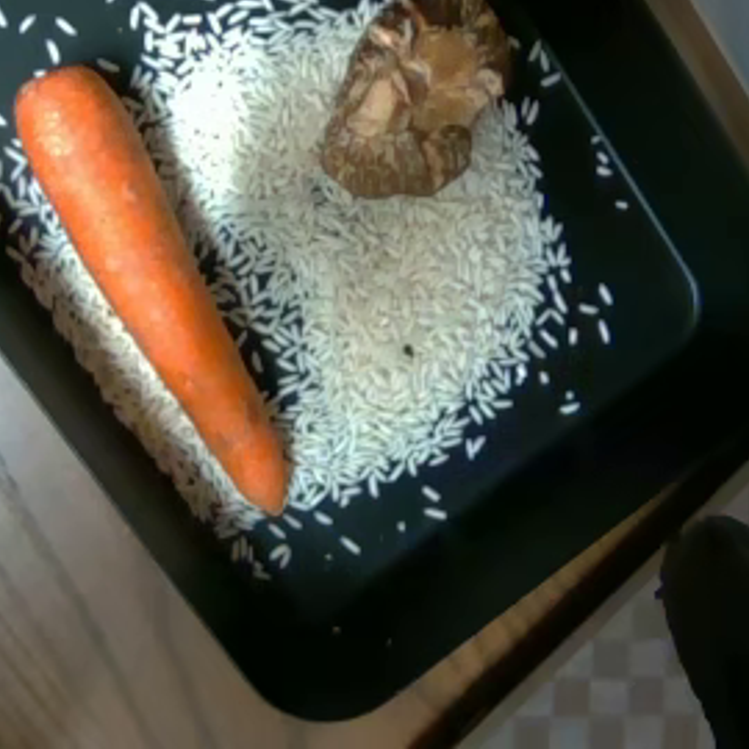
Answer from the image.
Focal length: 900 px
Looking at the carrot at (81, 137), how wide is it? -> 2.3 cm
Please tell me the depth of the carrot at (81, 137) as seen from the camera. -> 22.5 cm
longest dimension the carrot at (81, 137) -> 13.1 cm
